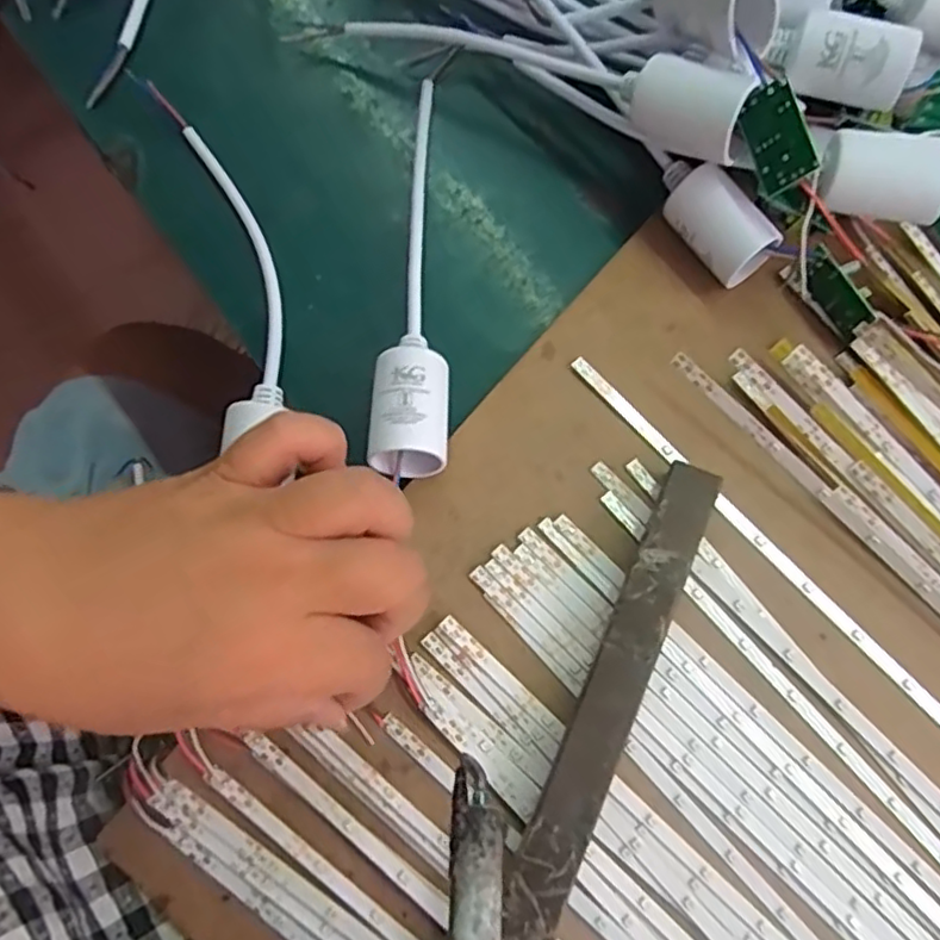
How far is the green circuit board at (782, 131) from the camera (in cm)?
25.7
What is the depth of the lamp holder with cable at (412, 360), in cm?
28.4
